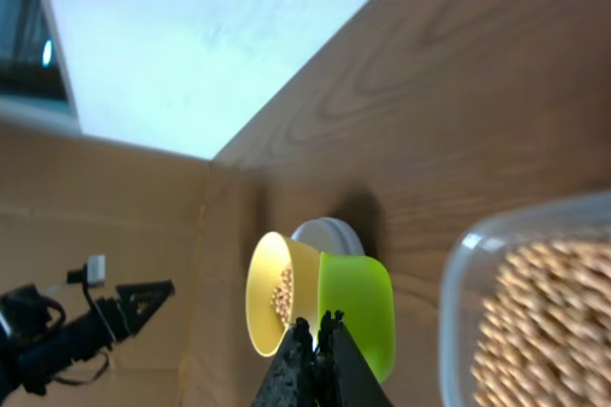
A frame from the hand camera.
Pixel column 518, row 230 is 69 mm above the work surface.
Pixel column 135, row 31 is 242 mm above the work surface.
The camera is 225 mm above the work surface.
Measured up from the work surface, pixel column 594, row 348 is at 55 mm.
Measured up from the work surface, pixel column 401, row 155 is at 0 mm.
